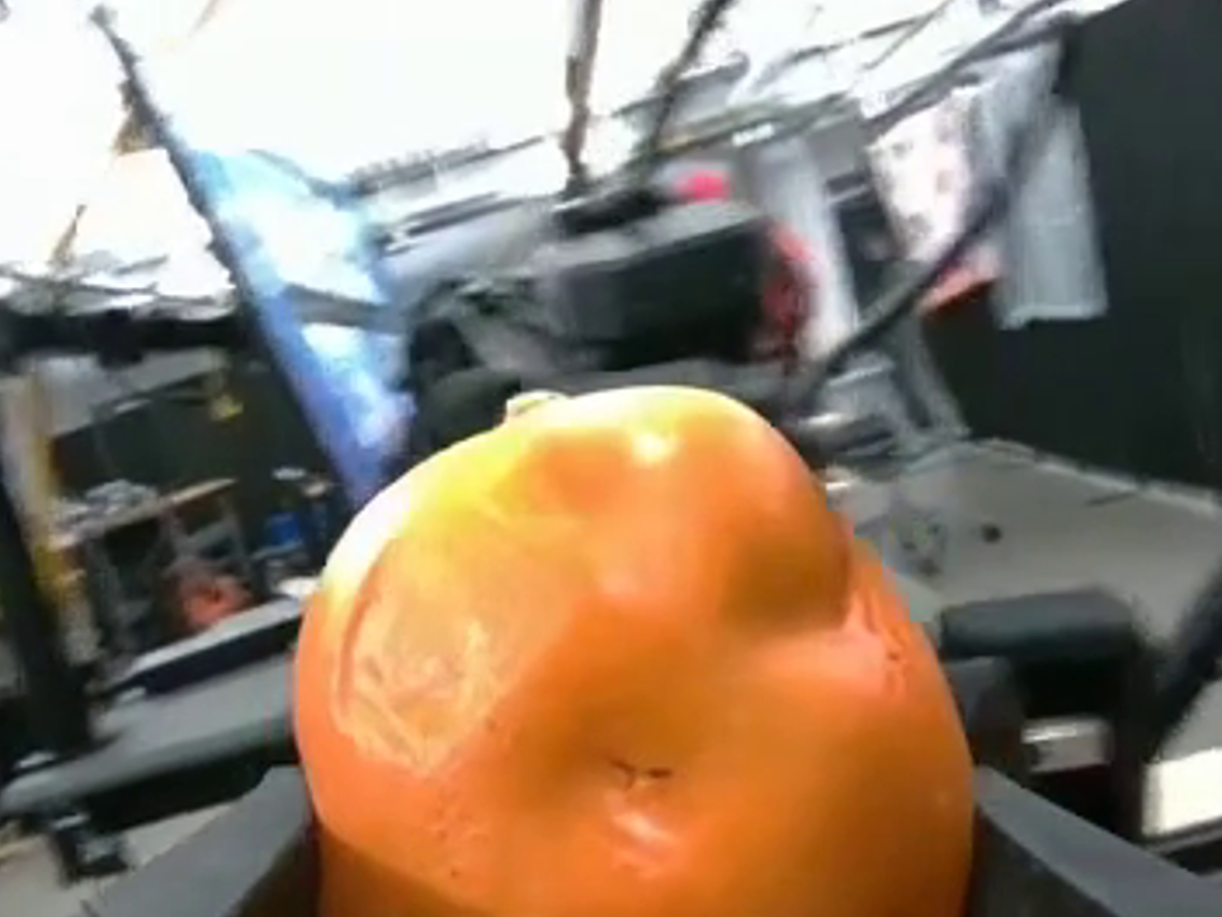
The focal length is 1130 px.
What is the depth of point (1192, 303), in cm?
364.8
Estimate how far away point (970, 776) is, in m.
0.097
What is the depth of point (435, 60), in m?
4.469
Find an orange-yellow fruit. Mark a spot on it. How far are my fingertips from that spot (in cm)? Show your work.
Where the fingertips would meet: at (635, 814), depth ≈ 11.0 cm
Orange-yellow fruit: at (633, 745), depth ≈ 8.4 cm
Ahead = object depth − fingertip depth = 8.4 − 11.0 = -2.6 cm
Right of the fingertips ≈ -0.2 cm
Down from the fingertips ≈ -1.0 cm
Straight-line distance = √(ahead² + right² + down²) = √((-2.6)² + (-0.2)² + (-1.0)²) = 2.8 cm
